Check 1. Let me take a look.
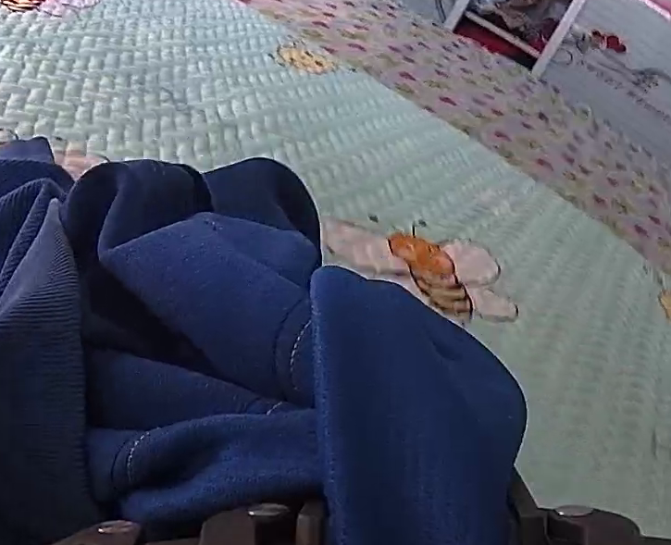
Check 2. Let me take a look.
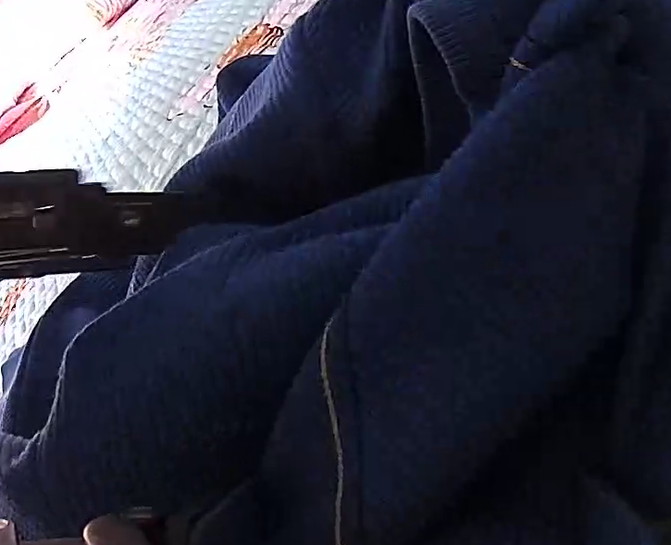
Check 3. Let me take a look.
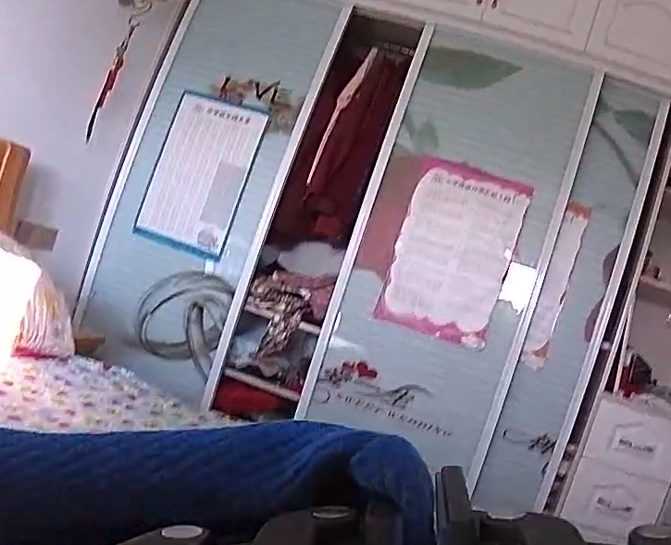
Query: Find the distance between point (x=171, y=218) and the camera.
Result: approximately 266.6 cm
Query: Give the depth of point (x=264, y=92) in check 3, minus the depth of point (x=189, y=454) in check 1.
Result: 248.8 cm
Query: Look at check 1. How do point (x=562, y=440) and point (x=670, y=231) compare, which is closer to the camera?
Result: point (x=562, y=440)
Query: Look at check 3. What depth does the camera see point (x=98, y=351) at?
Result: approximately 266.8 cm
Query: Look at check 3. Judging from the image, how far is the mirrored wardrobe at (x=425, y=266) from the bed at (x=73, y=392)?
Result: approximately 134.7 cm
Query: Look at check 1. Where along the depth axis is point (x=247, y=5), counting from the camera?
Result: approximately 101.2 cm
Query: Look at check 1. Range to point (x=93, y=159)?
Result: approximately 47.9 cm
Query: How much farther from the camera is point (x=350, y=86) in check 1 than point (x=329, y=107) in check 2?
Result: 68.3 cm
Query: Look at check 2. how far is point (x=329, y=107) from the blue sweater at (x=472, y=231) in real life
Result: approximately 7.0 cm
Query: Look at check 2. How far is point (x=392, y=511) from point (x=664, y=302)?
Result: approximately 6.5 cm
